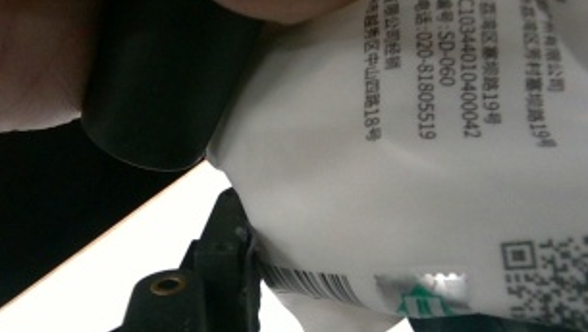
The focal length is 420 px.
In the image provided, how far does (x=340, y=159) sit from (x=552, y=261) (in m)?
0.04

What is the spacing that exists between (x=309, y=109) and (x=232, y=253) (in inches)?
1.21

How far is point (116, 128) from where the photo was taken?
0.10m

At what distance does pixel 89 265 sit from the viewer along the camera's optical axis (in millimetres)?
354

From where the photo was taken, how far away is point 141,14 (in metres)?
0.09

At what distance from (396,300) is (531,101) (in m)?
0.04

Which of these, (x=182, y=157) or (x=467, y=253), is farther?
(x=182, y=157)

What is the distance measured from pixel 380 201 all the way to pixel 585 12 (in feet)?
0.18

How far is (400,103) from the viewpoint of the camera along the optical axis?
0.08 metres

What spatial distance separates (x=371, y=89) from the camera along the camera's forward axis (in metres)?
0.07

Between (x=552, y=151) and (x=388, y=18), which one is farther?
(x=388, y=18)

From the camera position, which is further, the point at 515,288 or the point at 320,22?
the point at 320,22

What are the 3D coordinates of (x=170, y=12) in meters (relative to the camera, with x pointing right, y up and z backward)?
(-0.025, 0.031, -0.086)

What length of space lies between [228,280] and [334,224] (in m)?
0.02

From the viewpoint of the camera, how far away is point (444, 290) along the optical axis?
6.4cm

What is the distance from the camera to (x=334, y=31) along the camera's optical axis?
83 mm

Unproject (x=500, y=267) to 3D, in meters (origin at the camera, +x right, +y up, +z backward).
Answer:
(0.031, -0.015, -0.062)

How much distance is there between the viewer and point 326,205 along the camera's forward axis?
0.247ft

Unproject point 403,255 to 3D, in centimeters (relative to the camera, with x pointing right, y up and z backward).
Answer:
(1.8, -1.5, -6.7)

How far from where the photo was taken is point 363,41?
0.286 feet
